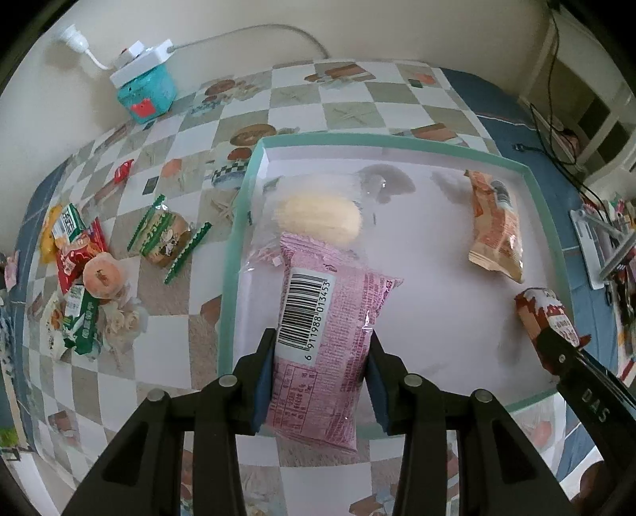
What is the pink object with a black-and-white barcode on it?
A pink plastic packet
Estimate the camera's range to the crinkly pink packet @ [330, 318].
95 millimetres.
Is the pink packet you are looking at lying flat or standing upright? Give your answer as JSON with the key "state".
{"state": "lying flat"}
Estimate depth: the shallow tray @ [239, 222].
169 millimetres.
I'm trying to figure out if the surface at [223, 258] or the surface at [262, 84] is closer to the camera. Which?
The surface at [223, 258].
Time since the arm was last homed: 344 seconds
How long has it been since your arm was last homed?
344 seconds
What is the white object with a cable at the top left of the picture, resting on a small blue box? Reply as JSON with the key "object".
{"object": "power strip"}
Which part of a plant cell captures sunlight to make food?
The chloroplast
